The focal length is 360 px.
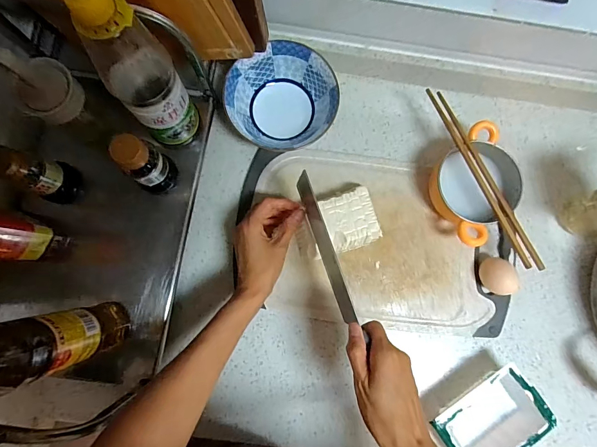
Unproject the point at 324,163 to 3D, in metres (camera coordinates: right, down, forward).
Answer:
(0.038, -0.087, 0.519)

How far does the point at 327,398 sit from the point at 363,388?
15.8 cm

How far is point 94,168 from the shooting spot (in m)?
0.472

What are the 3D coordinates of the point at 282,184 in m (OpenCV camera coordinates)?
(-0.023, -0.056, 0.506)

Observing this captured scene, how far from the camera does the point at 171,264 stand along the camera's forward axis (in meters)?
0.467

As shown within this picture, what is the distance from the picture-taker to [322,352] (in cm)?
48.7

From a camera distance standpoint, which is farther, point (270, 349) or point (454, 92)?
point (454, 92)

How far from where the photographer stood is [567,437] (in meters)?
0.488

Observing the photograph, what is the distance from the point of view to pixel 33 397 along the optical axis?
0.458 meters

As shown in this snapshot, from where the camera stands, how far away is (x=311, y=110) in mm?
520

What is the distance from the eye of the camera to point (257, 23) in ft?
1.288

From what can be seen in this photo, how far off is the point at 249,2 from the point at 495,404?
58.0 centimetres

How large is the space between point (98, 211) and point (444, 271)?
47.6 centimetres

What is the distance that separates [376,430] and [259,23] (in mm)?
430

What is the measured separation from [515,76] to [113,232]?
1.903 ft

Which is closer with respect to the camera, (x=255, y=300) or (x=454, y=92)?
(x=255, y=300)

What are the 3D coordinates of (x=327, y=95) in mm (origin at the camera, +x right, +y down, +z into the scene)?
(40, -175, 493)

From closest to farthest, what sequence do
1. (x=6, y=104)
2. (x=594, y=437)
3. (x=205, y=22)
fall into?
(x=205, y=22), (x=6, y=104), (x=594, y=437)

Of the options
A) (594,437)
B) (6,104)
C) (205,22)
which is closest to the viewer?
(205,22)

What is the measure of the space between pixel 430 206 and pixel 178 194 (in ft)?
1.137

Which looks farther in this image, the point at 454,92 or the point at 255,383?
the point at 454,92

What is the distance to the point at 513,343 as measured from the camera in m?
0.502

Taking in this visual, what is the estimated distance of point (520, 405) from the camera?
484 millimetres
